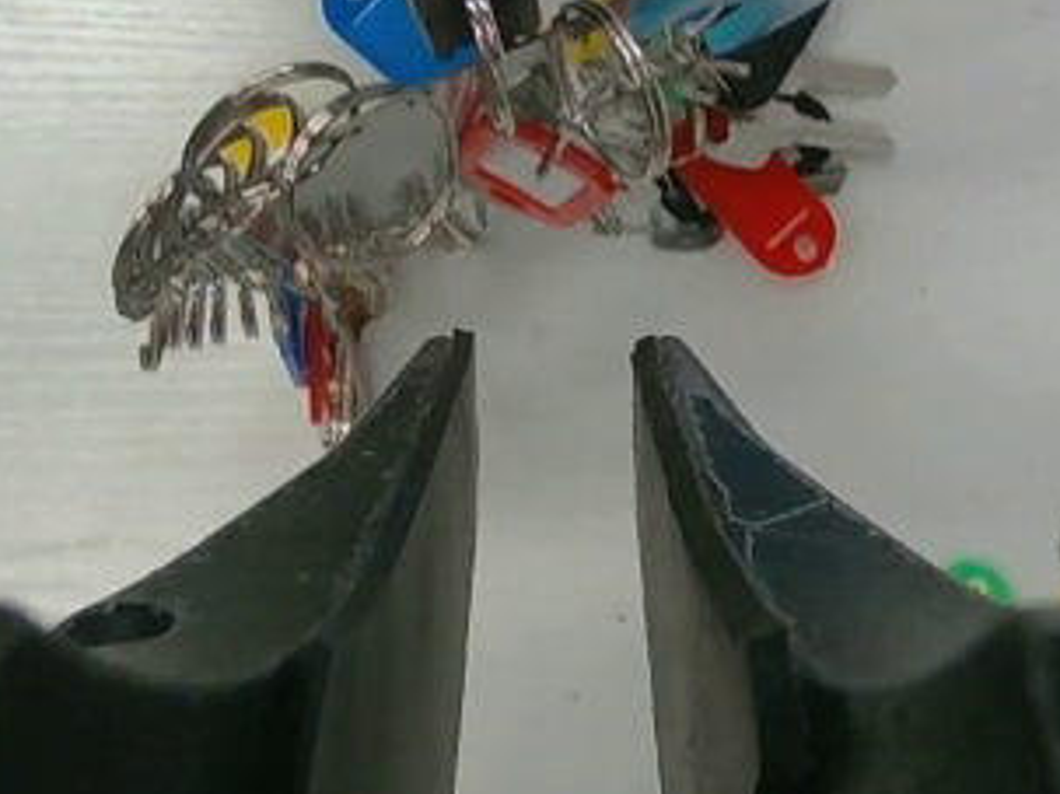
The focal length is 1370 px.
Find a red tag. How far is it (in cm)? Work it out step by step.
Location: (764, 204)
Edge pixels: (731, 235), (796, 177)
Span in pixels = √((796 - 731)² + (235 - 177)²) = 87 px
Physical span ≈ 2.2 cm
Depth = focal length × physical span / span in pixels = 1370 × 2.2 / 87 = 34.6 cm
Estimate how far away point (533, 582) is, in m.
0.318
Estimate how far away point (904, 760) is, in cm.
4.4
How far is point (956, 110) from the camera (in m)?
0.345
